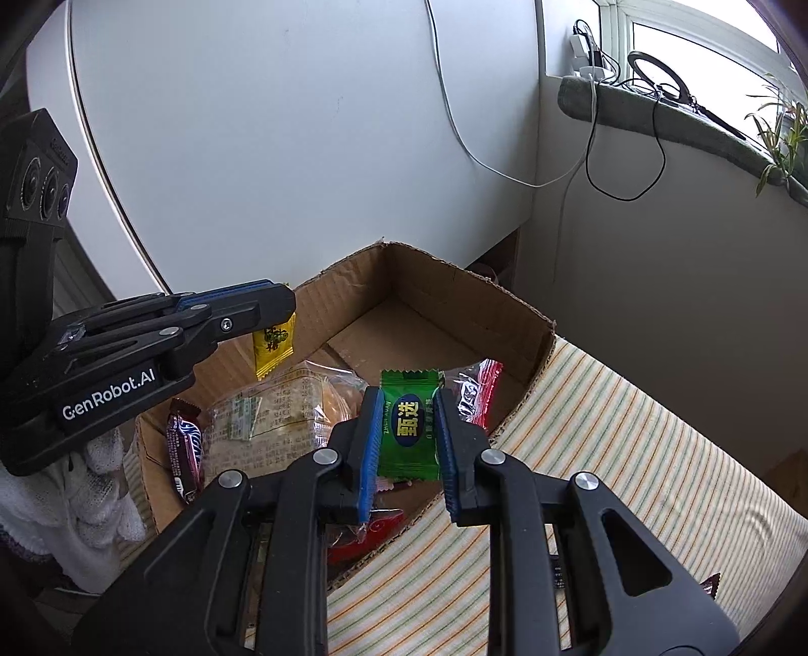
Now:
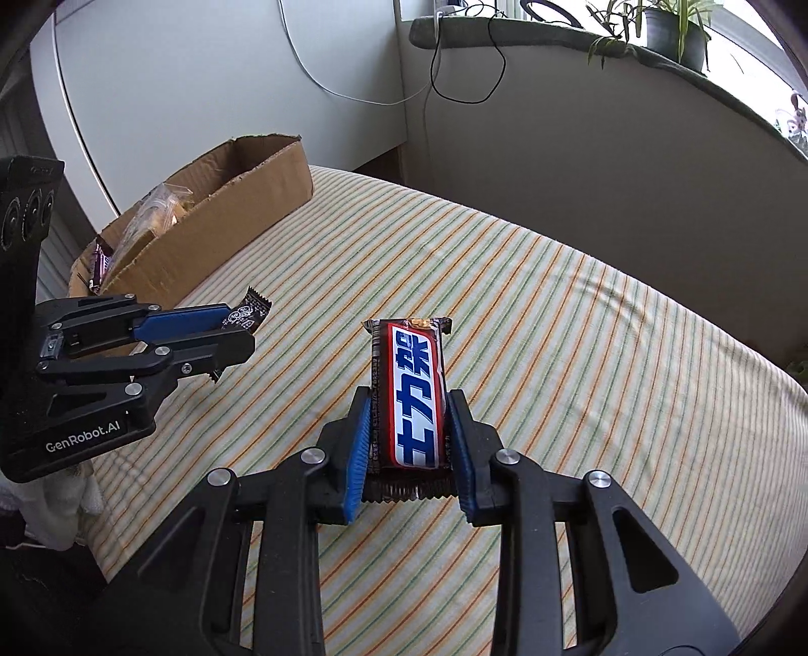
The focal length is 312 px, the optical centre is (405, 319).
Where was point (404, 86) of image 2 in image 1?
[539, 155]
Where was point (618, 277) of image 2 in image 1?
[766, 497]
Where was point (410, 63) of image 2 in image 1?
[552, 130]
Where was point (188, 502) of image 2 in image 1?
on the gripper
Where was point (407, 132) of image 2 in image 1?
[533, 210]
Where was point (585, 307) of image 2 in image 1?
[746, 537]
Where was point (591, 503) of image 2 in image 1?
on the gripper
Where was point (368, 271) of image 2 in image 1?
hidden
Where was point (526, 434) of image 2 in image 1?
out of view
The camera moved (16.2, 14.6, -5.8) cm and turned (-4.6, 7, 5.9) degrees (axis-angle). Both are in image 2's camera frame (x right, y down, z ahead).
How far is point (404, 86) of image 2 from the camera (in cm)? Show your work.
Same point in image 1: (539, 155)
Lens distortion: too large to triangulate
Estimated depth ≈ 55.1 cm
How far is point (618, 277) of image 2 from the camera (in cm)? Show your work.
Same point in image 1: (766, 497)
Lens distortion: too large to triangulate
Estimated depth ≈ 18.7 cm
